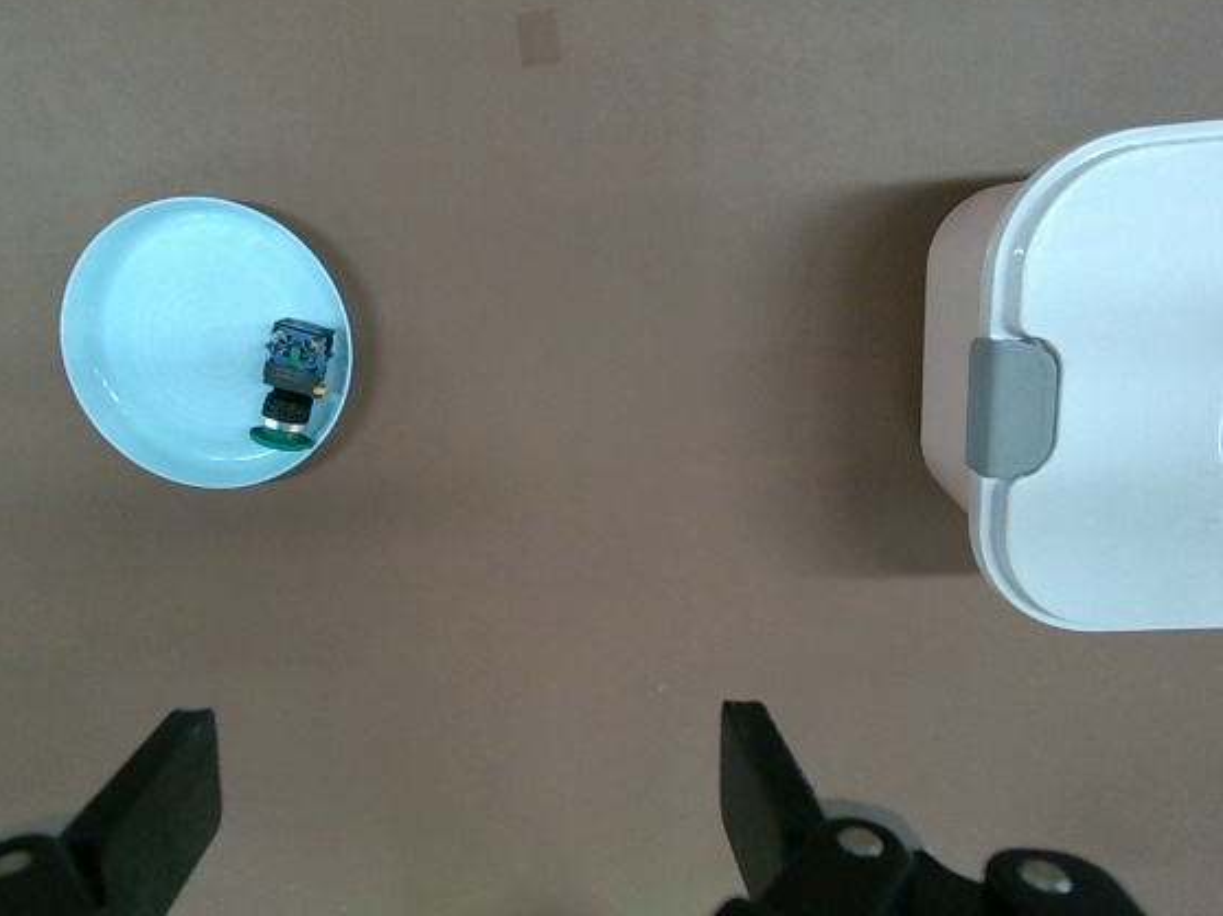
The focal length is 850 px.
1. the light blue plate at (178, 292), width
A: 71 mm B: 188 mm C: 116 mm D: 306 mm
B
